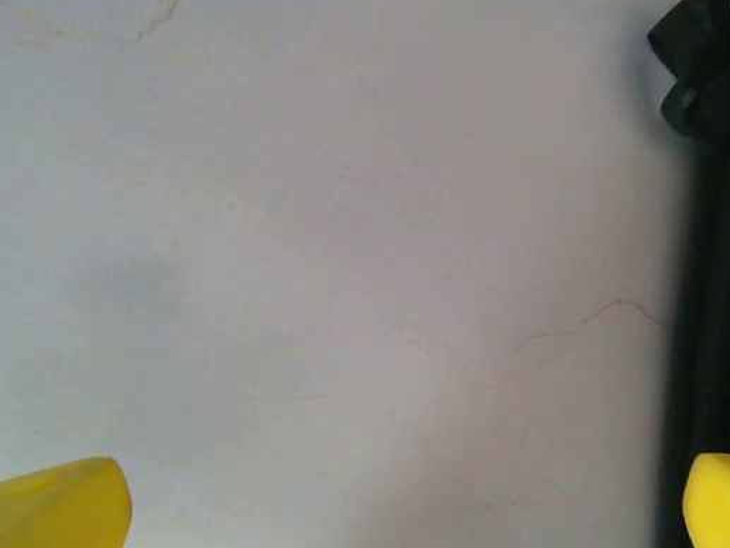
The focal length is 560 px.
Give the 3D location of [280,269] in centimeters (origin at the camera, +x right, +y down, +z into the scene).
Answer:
(-3.0, -0.2, 19.7)

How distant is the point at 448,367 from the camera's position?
221mm

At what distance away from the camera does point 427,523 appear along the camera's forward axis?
215 millimetres

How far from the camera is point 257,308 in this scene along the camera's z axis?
0.194 m

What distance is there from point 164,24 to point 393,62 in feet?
0.272

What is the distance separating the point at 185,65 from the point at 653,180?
219mm

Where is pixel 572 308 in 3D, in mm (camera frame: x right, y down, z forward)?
(94, 16, 245)

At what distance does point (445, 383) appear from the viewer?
8.67 inches

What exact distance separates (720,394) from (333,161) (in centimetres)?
20.8

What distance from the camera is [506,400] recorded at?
23.1 centimetres

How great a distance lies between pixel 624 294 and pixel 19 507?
0.250 meters

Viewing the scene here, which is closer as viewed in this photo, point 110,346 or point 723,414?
point 110,346

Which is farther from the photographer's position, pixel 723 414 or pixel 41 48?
pixel 723 414

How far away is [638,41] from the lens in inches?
10.53

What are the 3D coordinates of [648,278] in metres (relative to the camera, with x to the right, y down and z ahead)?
(0.139, 0.002, 0.264)

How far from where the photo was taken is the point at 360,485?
0.205 metres

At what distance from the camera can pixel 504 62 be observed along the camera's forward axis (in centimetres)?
23.7

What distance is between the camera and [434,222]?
0.724 ft

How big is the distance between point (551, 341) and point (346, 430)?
0.100 metres

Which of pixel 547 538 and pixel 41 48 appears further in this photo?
pixel 547 538
